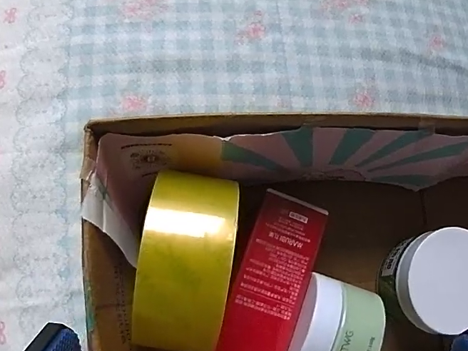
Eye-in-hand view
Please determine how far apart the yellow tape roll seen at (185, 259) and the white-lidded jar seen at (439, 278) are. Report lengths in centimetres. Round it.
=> 16
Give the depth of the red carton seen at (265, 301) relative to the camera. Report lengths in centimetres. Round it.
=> 24
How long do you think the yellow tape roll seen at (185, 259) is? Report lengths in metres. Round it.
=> 0.09
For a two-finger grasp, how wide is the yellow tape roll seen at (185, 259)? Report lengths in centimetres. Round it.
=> 4
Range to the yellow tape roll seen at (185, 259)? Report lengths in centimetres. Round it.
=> 19
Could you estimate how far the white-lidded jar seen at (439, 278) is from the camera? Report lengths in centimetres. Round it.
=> 25
